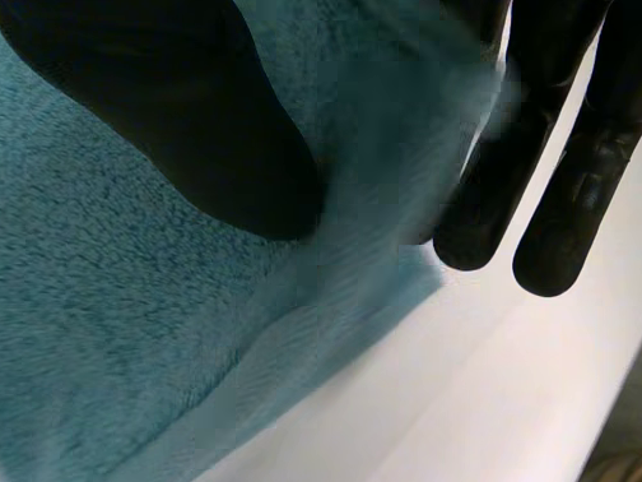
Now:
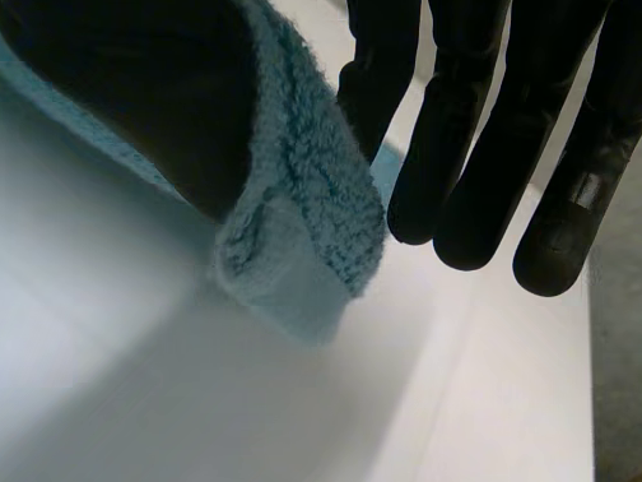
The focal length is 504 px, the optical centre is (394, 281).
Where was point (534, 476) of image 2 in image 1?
[541, 413]
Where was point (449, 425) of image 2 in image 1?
[483, 350]
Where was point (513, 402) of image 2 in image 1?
[549, 350]
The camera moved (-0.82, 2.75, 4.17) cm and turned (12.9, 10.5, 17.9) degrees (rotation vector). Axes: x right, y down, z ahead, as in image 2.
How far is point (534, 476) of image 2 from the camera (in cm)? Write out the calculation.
Same point in image 1: (541, 413)
Lens distortion: small
Corrected for the turn = (541, 413) rotated by (-12.9, -10.5, -17.9) degrees = (505, 492)
Disparity in x = 505 - 534 = -29 px
Pixels from centre = 505 - 394 = 111 px
Depth = (focal length * move right - pixels from centre * move ahead) / disparity = (504 * (-0.82) - 111 * 4.17) / (-29) = (-413.28 - 462.87) / (-29) = -876.15 / (-29) = 30.2 cm
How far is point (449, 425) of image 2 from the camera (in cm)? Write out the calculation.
Same point in image 1: (483, 350)
Lens distortion: small
Corrected for the turn = (483, 350) rotated by (-12.9, -10.5, -17.9) degrees = (428, 449)
Disparity in y = 449 - 425 = 24 px
Pixels from centre = 449 - 281 = 168 px
Depth = (focal length * move down - pixels from centre * move ahead) / disparity = (504 * 2.75 - 168 * 4.17) / 24 = (1386 - 700.56) / 24 = 685.44 / 24 = 28.6 cm
